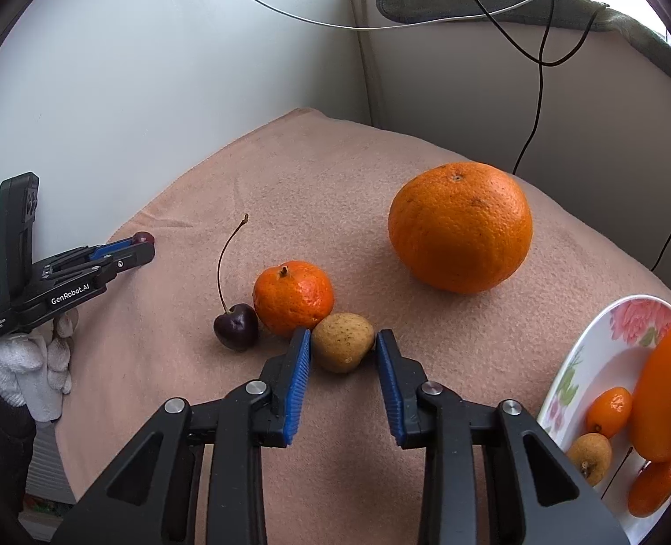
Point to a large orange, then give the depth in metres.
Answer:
(460, 226), 0.099 metres

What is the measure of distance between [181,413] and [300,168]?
21.2 centimetres

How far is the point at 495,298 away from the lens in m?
0.126

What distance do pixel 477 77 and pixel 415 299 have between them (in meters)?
0.289

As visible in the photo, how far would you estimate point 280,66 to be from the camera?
258mm

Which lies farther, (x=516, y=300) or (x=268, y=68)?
(x=268, y=68)

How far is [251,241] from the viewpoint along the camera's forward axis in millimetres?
185

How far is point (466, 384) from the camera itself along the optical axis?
106 millimetres

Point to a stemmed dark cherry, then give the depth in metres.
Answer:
(235, 325), 0.130 metres

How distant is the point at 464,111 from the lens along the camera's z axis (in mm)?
275

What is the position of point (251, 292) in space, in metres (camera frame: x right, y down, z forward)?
(-0.051, 0.012, 0.159)

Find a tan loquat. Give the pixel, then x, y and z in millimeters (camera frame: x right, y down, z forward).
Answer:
(342, 342), at (3, 29, 111)

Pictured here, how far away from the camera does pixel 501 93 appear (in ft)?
0.710

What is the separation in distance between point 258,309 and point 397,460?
95mm

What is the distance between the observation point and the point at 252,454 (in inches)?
2.14

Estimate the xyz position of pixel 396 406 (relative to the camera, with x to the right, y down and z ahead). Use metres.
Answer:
(0.019, 0.041, 0.075)

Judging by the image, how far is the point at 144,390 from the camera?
0.424 ft

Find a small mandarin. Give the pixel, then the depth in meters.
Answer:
(293, 296), 0.120 meters

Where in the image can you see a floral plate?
[602,368]

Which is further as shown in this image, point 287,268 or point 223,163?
point 223,163

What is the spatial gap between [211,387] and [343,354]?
7.8 cm

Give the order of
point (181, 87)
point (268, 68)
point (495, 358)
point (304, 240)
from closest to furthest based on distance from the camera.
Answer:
point (495, 358), point (304, 240), point (181, 87), point (268, 68)
